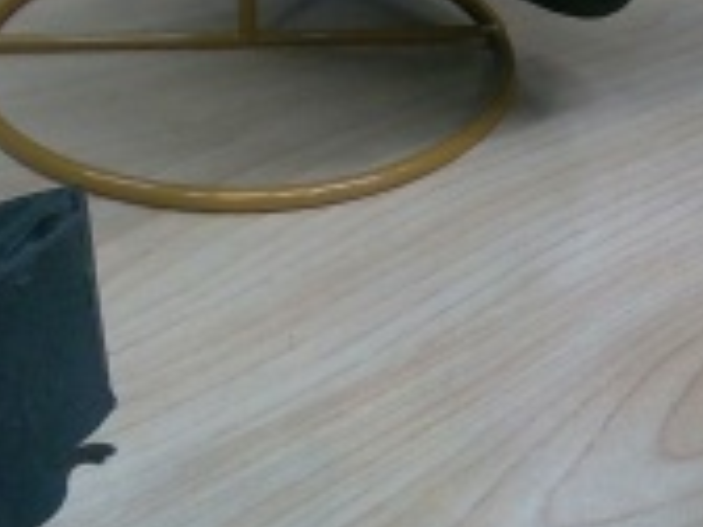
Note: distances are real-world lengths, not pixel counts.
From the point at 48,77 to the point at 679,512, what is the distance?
7.88 inches

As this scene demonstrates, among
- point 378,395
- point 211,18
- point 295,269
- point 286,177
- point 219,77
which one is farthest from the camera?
point 211,18

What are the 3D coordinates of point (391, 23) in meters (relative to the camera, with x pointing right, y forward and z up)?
(0.013, 0.292, 0.079)

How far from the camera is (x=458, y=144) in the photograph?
0.238 meters

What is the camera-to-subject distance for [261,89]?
26.0cm

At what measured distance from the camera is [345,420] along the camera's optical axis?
6.90 inches

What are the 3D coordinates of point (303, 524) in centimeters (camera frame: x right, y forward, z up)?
(-0.8, 15.9, -4.4)

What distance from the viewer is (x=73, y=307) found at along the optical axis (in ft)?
0.296

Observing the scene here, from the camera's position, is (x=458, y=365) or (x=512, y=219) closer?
(x=458, y=365)

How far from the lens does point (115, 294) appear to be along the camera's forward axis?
0.199 m

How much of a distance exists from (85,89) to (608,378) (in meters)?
0.162

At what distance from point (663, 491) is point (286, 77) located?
15.9cm

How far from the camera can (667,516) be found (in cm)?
15.9

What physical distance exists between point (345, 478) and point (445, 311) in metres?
0.047

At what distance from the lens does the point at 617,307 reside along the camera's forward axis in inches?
7.80

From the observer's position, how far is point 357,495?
16.3 centimetres

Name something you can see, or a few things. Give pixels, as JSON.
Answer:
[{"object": "gold ring", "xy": [236, 73]}]

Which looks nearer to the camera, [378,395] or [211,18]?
[378,395]
